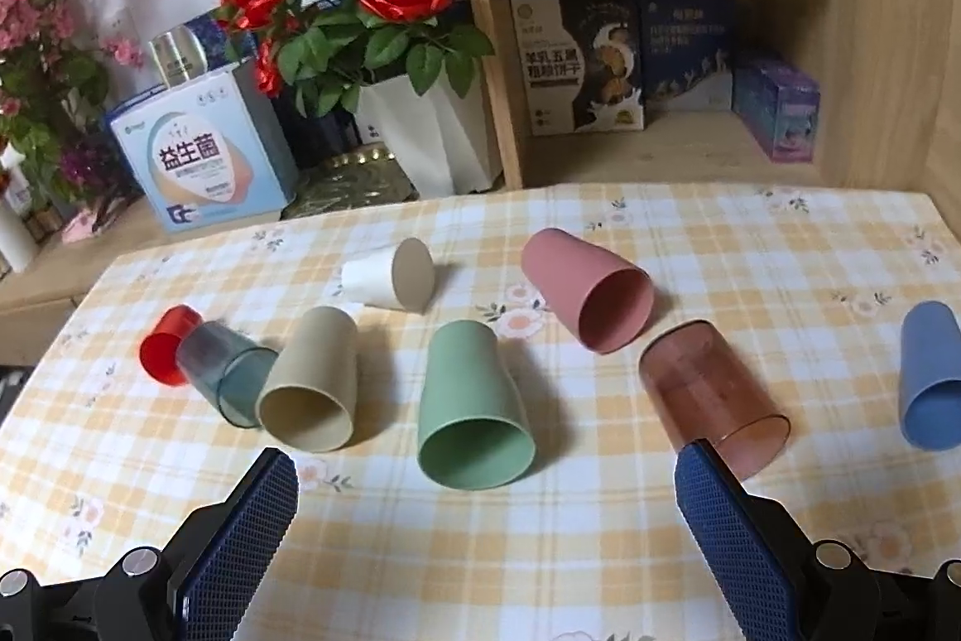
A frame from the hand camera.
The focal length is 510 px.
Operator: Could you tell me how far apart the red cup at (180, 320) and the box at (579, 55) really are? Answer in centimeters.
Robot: 60.2 cm
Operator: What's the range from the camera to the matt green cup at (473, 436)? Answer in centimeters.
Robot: 34.8 cm
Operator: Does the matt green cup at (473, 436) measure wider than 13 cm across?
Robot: No
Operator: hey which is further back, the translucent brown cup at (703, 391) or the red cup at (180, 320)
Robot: The red cup
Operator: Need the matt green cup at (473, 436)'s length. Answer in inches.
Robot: 4.5 in
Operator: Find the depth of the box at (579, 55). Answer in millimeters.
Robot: 636 mm
